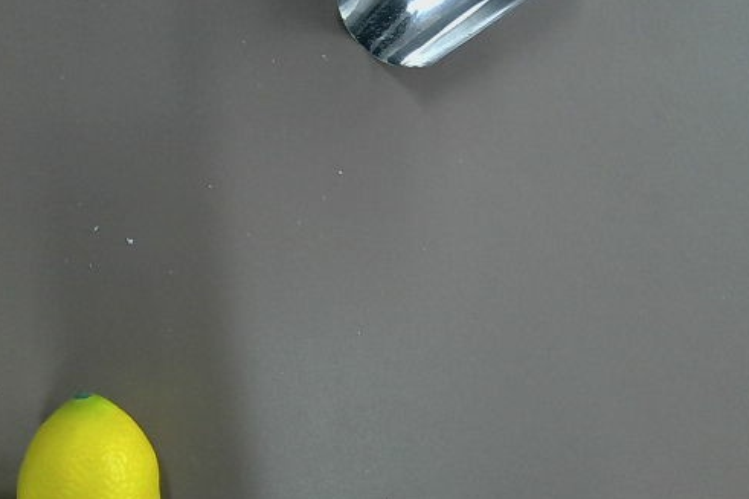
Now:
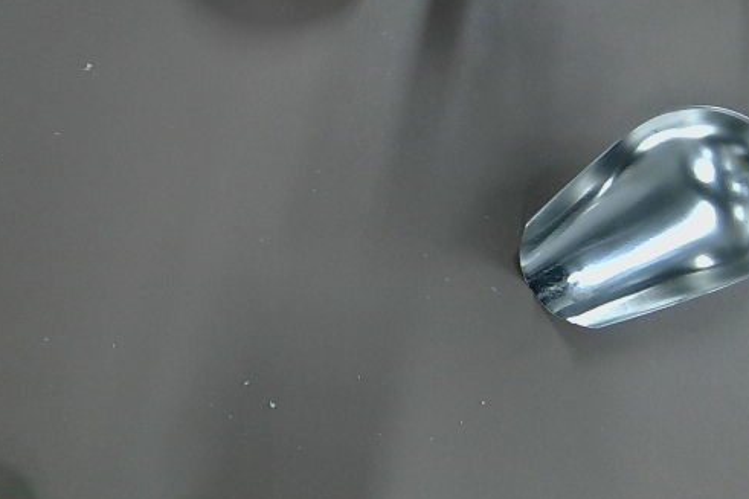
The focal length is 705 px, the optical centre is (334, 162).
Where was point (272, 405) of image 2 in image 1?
[130, 241]
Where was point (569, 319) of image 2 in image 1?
[404, 63]
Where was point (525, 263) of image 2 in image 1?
[346, 16]
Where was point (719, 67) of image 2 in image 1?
out of view
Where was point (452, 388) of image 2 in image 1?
[307, 167]
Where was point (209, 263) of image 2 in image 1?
[12, 118]
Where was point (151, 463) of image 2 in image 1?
[24, 335]
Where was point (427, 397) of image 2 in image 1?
[285, 184]
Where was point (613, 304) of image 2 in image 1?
[445, 33]
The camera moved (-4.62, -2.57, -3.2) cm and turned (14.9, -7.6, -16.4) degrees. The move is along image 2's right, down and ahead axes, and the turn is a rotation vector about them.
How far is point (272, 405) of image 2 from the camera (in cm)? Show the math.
Match in image 1: (130, 241)
Lens distortion: small
Corrected for the turn = (130, 241) rotated by (-14.9, 7.6, 16.4) degrees = (179, 378)
Shift in x = 179 - 272 = -93 px
Pixels from centre = 179 - 334 = -155 px
Depth = (focal length * move right - pixels from centre * move ahead) / shift = (705 * (-4.62) - (-155) * (-3.2)) / (-93) = (-3257.1 - 496) / (-93) = -3753.1 / (-93) = 40.4 cm
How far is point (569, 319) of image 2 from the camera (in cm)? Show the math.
Match in image 1: (404, 63)
Lens distortion: small
Corrected for the turn = (404, 63) rotated by (-14.9, 7.6, 16.4) degrees = (499, 283)
Shift in x = 499 - 569 = -70 px
Pixels from centre = 499 - 334 = 165 px
Depth = (focal length * move right - pixels from centre * move ahead) / shift = (705 * (-4.62) - 165 * (-3.2)) / (-70) = (-3257.1 - (-528)) / (-70) = -2729.1 / (-70) = 39.0 cm
